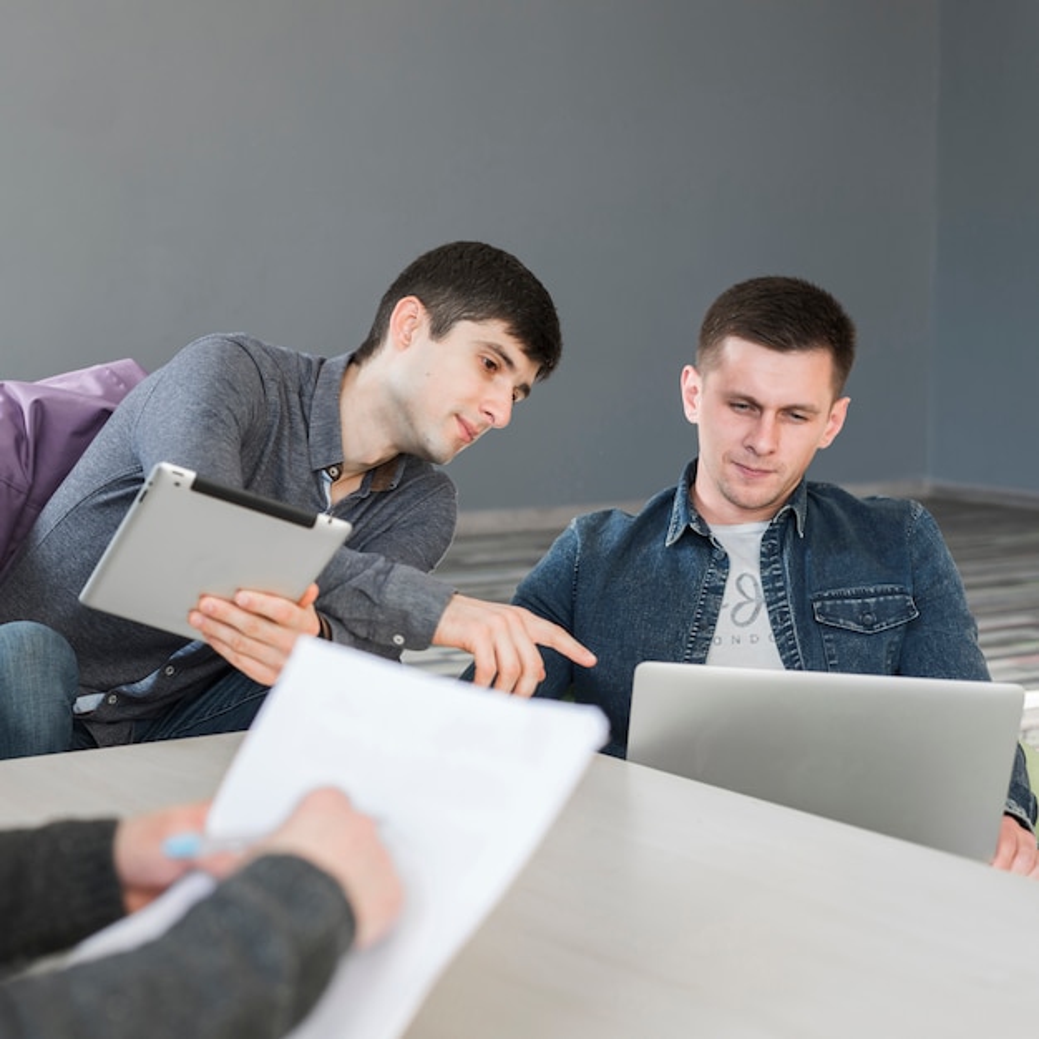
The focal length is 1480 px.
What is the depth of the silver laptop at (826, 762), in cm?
119.8
